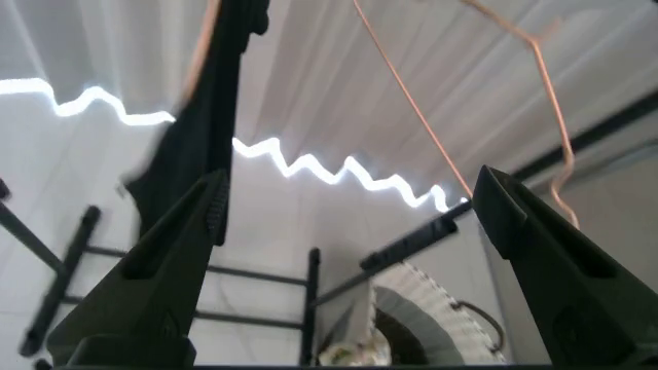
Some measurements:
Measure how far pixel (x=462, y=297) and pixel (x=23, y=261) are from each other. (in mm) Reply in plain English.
The Euclidean distance from pixel (x=462, y=297) to pixel (x=23, y=261) measures 1512mm.

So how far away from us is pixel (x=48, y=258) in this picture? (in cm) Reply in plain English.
The distance from the camera to pixel (x=48, y=258) is 77.7cm.

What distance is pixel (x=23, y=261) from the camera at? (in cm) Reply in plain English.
The z-distance from the camera to pixel (x=23, y=261) is 88.9cm.

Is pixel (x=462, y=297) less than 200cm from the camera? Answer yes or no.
yes

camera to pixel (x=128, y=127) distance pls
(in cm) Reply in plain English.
The estimated depth of pixel (x=128, y=127) from the camera is 117.4cm.

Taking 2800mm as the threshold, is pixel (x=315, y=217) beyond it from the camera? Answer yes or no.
no

